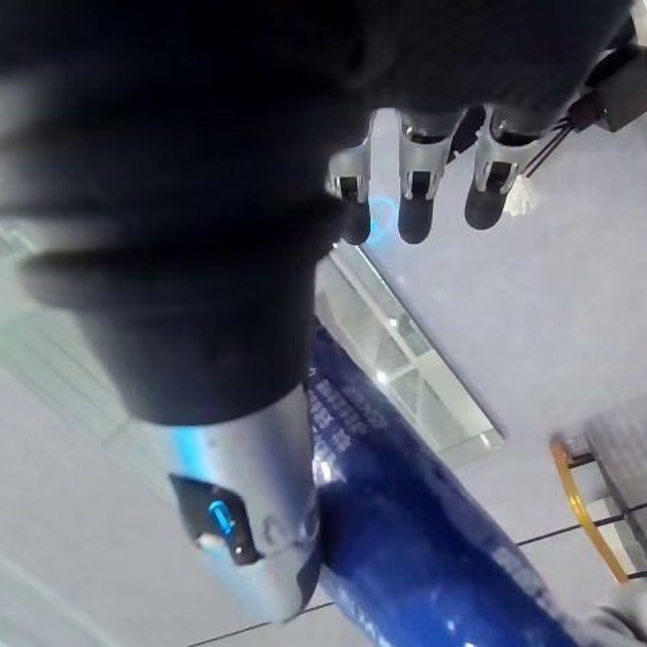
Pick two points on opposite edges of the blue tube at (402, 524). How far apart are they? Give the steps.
Actual span ≈ 3.7 cm
Edge pixels: (327, 591), (454, 479)
Apparent span = sqrt((454 - 327)^2 + (591 - 479)^2) = 169 px
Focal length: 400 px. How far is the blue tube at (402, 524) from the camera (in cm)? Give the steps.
Distance from the camera = focal length * actual span / apparent span = 400 * 3.7 / 169 = 8.8 cm
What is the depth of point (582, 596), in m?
0.737
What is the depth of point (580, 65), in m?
0.072
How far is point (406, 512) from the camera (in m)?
0.085
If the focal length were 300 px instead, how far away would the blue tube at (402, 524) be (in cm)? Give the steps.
Distance from the camera = focal length * actual span / apparent span = 300 * 3.7 / 169 = 6.6 cm
